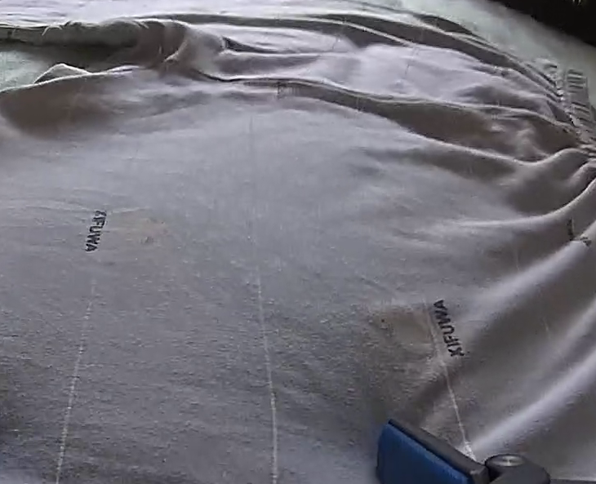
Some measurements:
Input: which one is more distant the spot at (209, 162) or the spot at (482, 405)
Output: The spot at (209, 162).
Input: is the spot at (485, 428) nearer to camera compared to the spot at (540, 134)
True or false?
Output: true
Input: Less than 3.5 in from the camera: is that where the spot at (227, 270) is? True or false?
Output: false
Input: Could you check which is nearer to the camera, the spot at (393, 129) or the spot at (462, 203)?
Output: The spot at (462, 203) sits closer.
